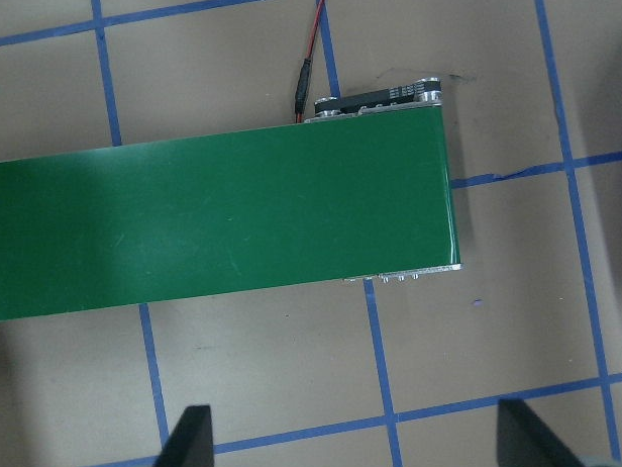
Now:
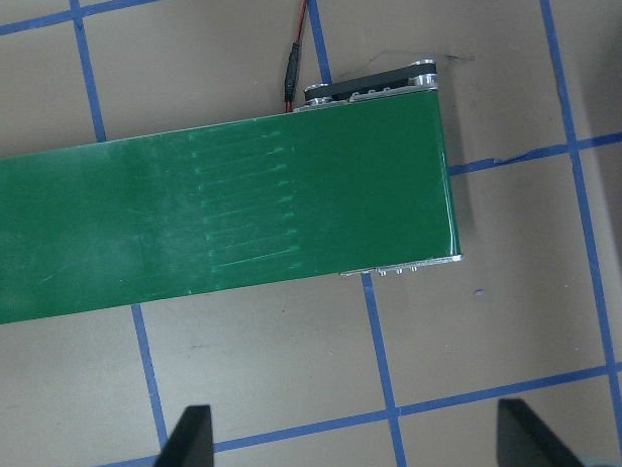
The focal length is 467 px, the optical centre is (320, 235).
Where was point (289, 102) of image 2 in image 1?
[299, 114]
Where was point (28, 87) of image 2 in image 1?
[49, 92]
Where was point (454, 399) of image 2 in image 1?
[451, 407]
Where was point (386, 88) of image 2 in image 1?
[392, 103]
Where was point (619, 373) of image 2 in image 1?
[611, 385]
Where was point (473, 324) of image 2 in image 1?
[470, 334]
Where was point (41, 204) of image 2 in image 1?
[59, 204]
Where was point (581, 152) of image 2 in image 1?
[576, 170]
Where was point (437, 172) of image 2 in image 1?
[440, 184]
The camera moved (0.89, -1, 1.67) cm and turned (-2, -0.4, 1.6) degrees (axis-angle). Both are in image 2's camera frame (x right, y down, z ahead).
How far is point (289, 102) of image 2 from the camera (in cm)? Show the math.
Same point in image 1: (299, 114)
Lens distortion: small
With the camera's turn undone = (299, 114) rotated by (2, 0.4, -1.6) degrees = (298, 97)
Disparity in x = 298 − 289 = 9 px, too small to triangulate
Estimated depth ≈ 47.7 cm
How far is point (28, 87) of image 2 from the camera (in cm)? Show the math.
Same point in image 1: (49, 92)
Lens distortion: small
With the camera's turn undone = (49, 92) rotated by (2, 0.4, -1.6) degrees = (46, 82)
Disparity in x = 46 − 28 = 18 px
Pixels from centre = 46 − 320 = -274 px
Depth = (focal length × move right − pixels from centre × move ahead) ÷ disparity = (467 × 0.89 − (-274) × 1.67) ÷ 18 = (415.63 − (-457.58)) ÷ 18 = 873.21 ÷ 18 = 48.5 cm
